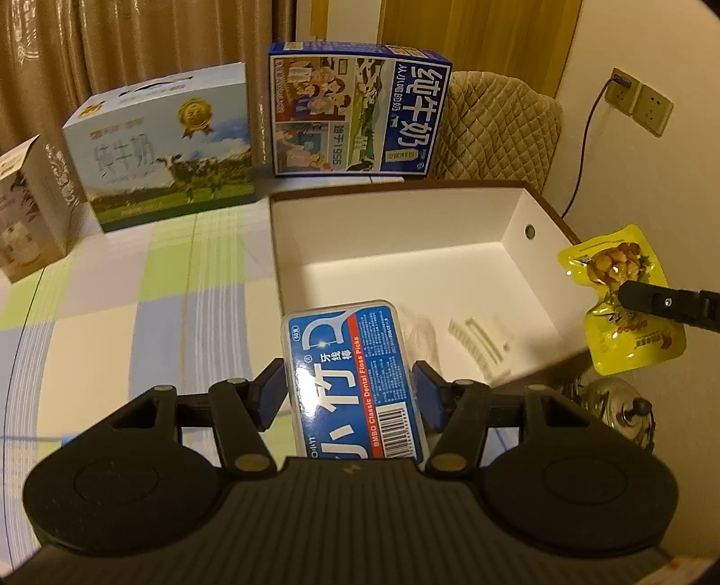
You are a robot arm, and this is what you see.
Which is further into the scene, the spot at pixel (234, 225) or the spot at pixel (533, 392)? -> the spot at pixel (234, 225)
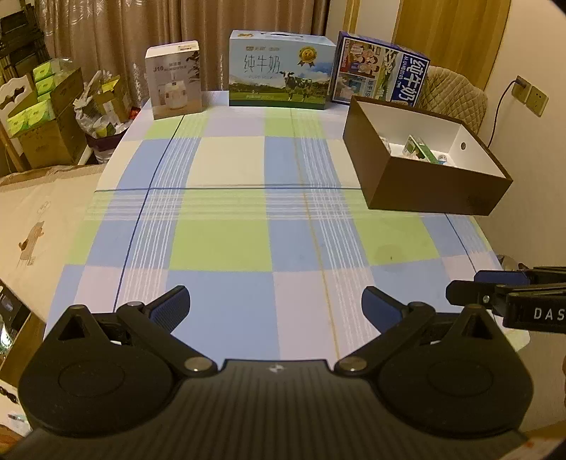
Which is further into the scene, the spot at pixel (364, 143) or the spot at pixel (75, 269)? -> the spot at pixel (364, 143)
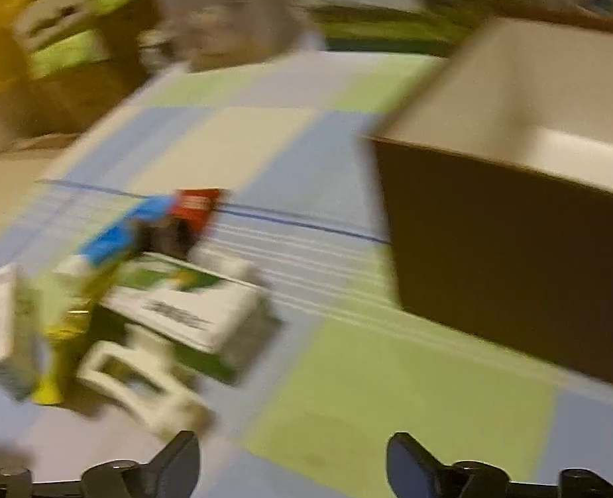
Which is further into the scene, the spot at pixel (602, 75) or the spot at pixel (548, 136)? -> the spot at pixel (548, 136)
